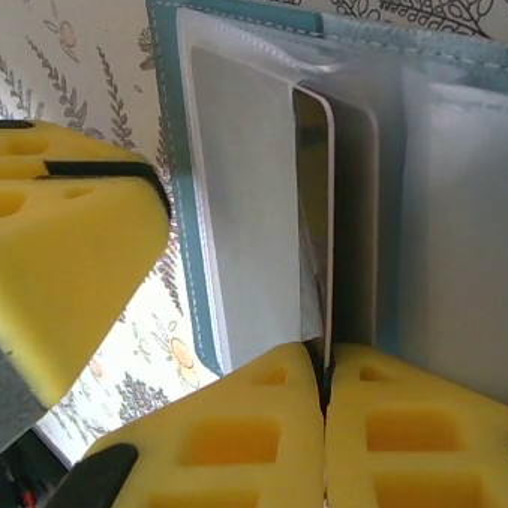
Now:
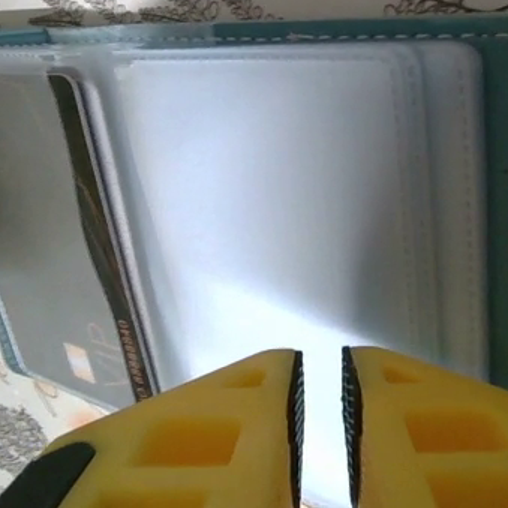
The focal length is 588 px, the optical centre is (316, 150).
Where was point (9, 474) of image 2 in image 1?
hidden
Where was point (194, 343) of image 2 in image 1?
hidden
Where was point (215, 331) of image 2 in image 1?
hidden
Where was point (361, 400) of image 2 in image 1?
on the gripper
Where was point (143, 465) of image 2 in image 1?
on the gripper
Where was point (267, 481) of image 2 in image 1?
on the gripper
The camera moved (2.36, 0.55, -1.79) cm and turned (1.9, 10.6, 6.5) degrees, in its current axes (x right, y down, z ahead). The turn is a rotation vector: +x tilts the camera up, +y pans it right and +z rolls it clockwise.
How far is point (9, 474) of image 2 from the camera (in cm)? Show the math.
Same point in image 1: hidden, so can't triangulate
Estimated depth ~ 23.2 cm
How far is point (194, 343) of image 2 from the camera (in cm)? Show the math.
Same point in image 1: hidden, so can't triangulate
Estimated depth ~ 13.1 cm
